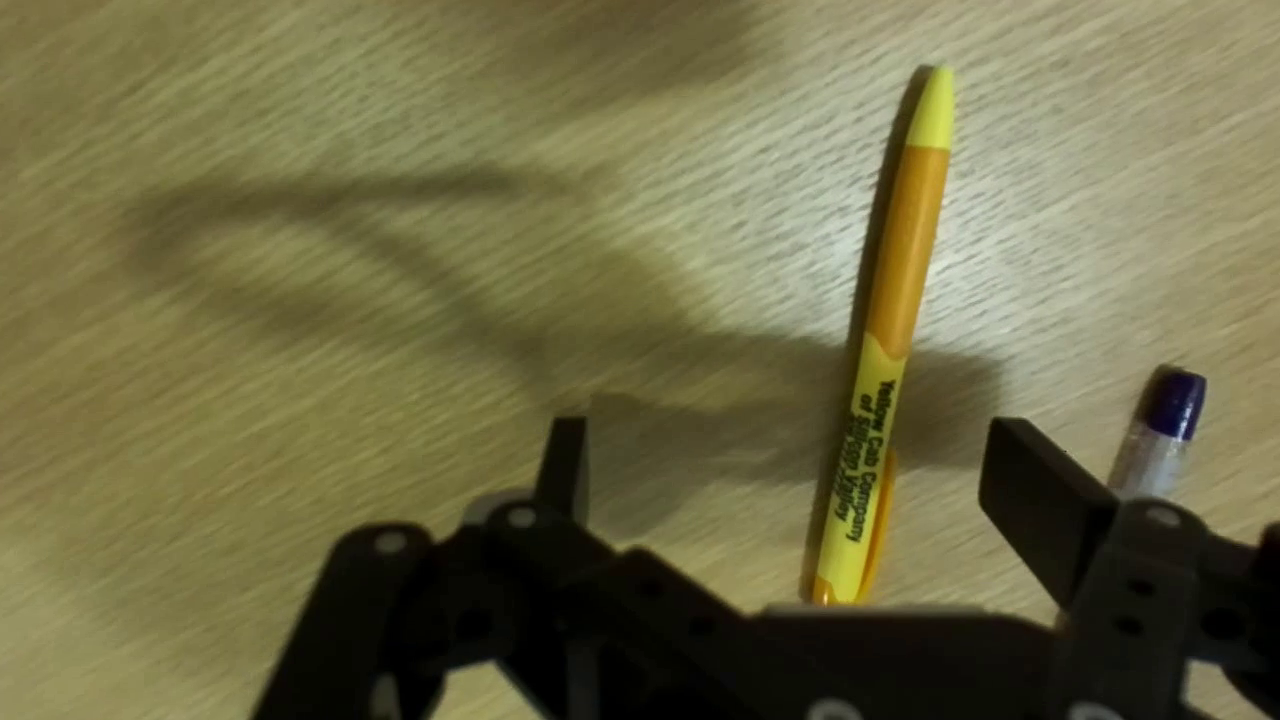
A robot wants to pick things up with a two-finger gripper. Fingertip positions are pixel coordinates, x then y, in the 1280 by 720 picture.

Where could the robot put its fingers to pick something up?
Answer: [[804, 350], [945, 360]]

